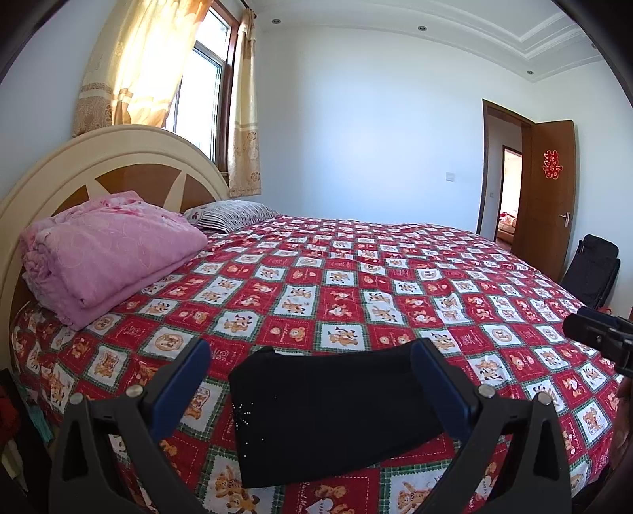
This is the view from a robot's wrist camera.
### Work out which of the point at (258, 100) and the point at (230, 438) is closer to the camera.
The point at (230, 438)

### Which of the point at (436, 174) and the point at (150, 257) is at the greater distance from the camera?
The point at (436, 174)

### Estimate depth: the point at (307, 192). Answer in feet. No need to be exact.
Approximately 8 feet

